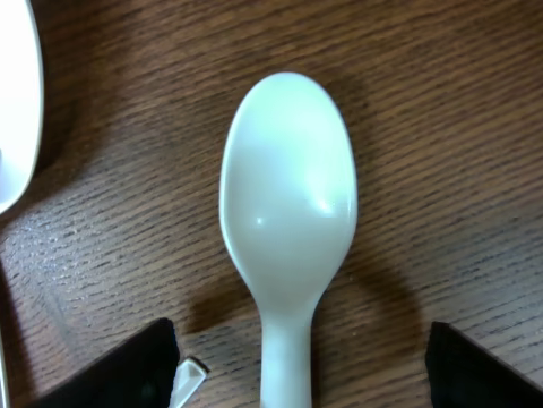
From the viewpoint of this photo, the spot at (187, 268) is 10.5 cm away.
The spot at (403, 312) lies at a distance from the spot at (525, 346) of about 3.7 cm.
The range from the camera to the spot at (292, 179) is 8.8 cm.
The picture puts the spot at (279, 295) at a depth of 9.3 cm.
